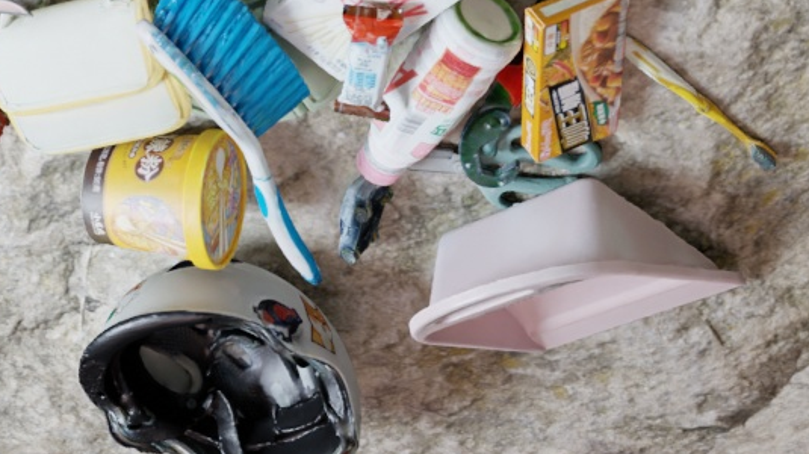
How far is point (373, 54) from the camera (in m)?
1.021
